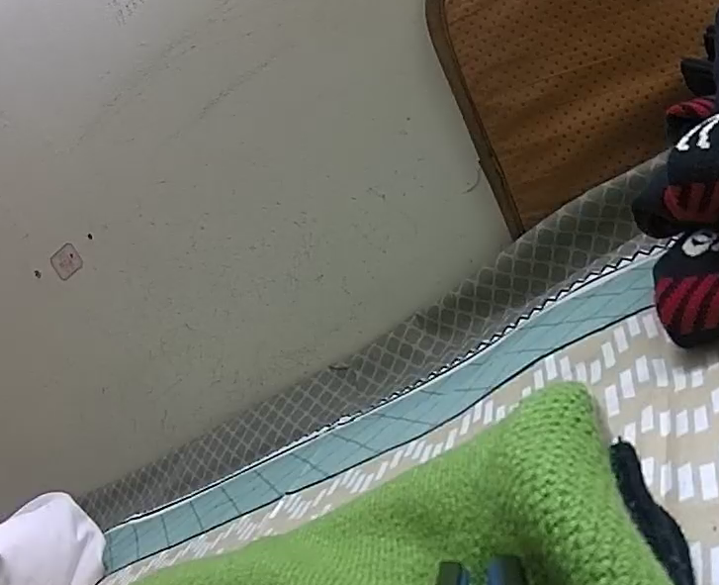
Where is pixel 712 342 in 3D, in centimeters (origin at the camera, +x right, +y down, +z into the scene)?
(12.5, 1.6, 24.0)

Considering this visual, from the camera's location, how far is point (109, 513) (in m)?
0.602

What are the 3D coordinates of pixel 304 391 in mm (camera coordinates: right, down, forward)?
(-40, 70, 525)

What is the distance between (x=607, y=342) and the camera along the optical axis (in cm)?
29.0

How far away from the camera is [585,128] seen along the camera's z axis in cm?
39.5

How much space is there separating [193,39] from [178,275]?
6.91 inches

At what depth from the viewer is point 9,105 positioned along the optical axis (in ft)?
1.770

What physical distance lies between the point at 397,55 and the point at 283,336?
216mm

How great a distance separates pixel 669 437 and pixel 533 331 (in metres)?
0.157

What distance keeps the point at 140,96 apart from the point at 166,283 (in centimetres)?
14.3

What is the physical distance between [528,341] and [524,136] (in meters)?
0.131

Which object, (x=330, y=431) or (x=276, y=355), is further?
(x=276, y=355)

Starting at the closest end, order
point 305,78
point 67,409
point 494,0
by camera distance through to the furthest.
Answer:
point 494,0
point 305,78
point 67,409

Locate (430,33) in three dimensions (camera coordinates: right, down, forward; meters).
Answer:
(0.039, -0.157, 0.425)

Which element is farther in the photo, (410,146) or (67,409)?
(67,409)

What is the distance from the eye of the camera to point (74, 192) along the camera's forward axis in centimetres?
54.9

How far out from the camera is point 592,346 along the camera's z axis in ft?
0.960

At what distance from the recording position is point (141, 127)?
0.511m

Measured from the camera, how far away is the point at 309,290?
0.516 metres

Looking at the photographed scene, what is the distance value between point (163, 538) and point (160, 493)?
0.121m

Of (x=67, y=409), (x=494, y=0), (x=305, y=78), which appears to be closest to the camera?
(x=494, y=0)

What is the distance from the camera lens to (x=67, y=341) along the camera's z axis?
1.990ft
